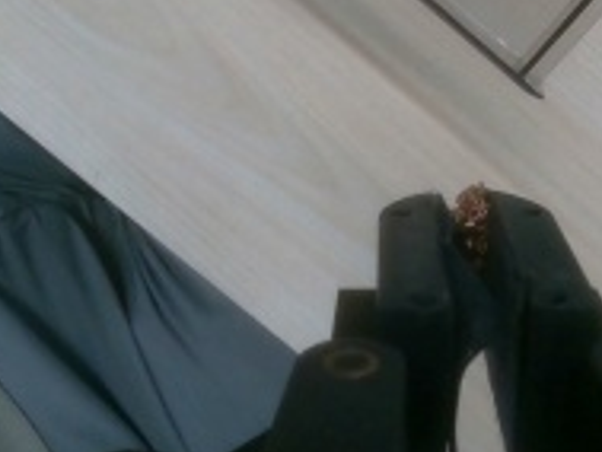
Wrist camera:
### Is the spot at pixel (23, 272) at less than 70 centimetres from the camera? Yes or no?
Yes

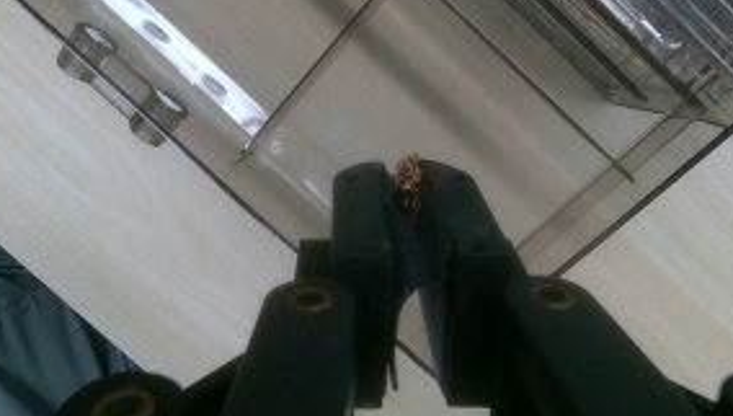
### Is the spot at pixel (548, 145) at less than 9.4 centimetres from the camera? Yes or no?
No

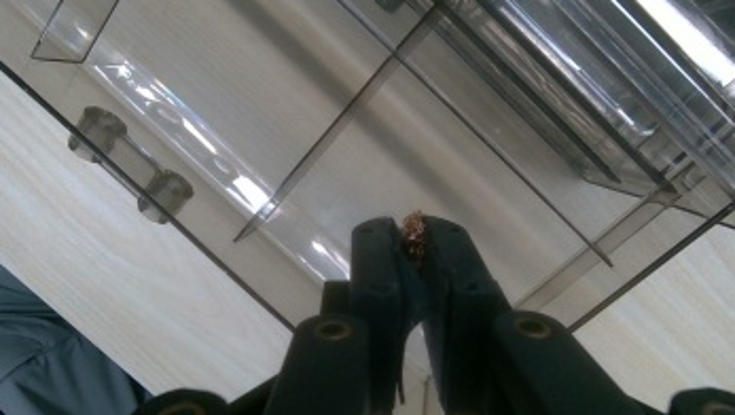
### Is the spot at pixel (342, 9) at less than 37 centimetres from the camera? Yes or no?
Yes

